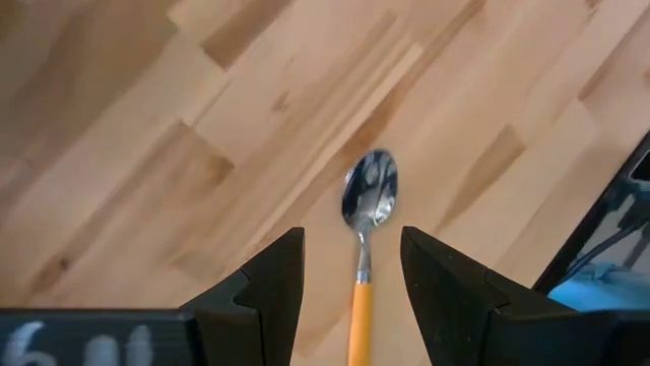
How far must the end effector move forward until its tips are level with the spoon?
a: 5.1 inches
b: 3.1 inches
a
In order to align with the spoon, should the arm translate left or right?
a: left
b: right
b
